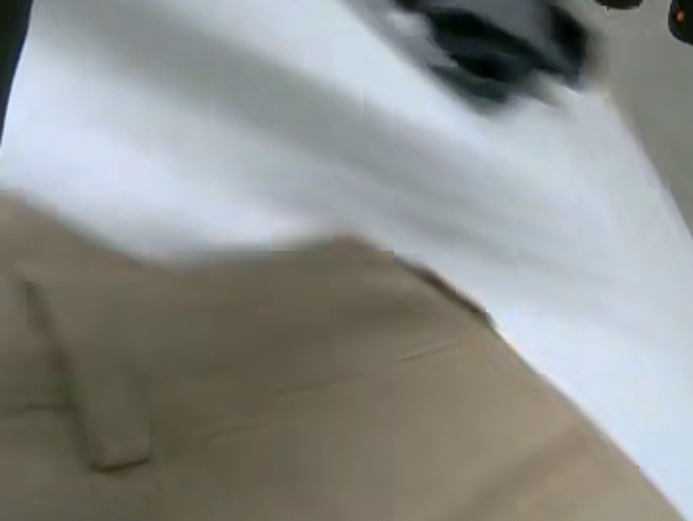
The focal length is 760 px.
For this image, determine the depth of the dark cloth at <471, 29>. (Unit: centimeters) 52
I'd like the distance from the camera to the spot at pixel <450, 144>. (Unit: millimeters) 468
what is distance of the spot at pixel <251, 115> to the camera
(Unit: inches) 14
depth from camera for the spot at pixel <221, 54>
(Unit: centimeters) 37
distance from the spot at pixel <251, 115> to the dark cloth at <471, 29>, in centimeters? 23
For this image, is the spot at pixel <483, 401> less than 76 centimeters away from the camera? Yes.
